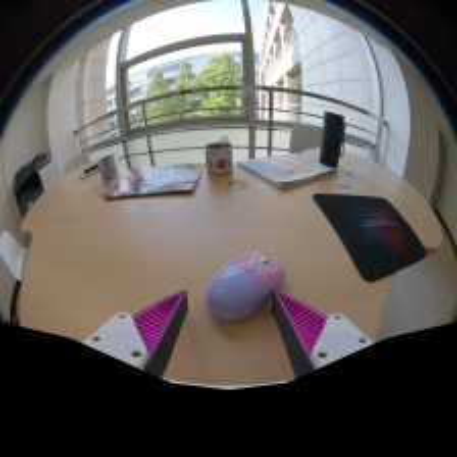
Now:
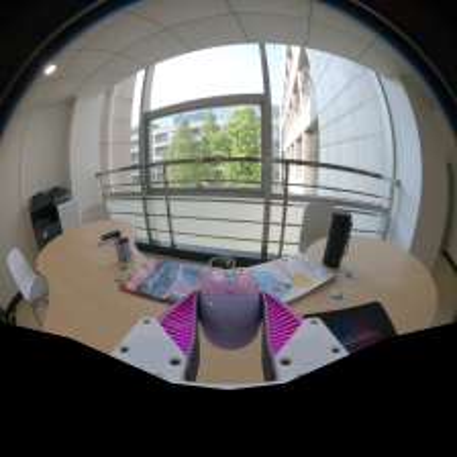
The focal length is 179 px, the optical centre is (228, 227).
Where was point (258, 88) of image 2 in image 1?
[239, 29]
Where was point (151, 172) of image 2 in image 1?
[130, 114]
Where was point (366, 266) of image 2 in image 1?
[363, 172]
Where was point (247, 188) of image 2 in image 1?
[230, 116]
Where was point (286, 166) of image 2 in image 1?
[270, 93]
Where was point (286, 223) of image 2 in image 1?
[272, 147]
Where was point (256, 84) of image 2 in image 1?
[236, 25]
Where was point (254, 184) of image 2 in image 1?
[236, 112]
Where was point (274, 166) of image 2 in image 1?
[257, 93]
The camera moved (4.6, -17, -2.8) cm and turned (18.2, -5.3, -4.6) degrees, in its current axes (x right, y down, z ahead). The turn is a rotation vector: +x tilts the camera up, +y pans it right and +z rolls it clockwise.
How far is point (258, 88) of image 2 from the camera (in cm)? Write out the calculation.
Match in image 1: (239, 29)
Lens distortion: too large to triangulate
Depth by eye ≈ 141.5 cm
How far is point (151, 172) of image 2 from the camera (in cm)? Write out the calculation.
Match in image 1: (130, 114)
Lens distortion: too large to triangulate
Depth by eye ≈ 203.8 cm
